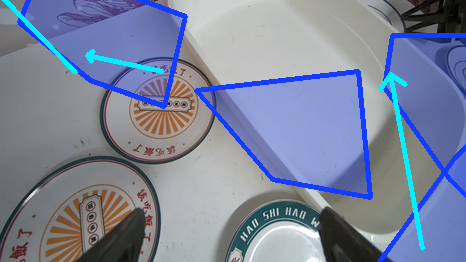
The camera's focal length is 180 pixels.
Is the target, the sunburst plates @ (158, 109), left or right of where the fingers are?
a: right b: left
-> b
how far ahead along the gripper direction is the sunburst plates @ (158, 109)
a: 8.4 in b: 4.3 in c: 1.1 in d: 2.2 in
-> a
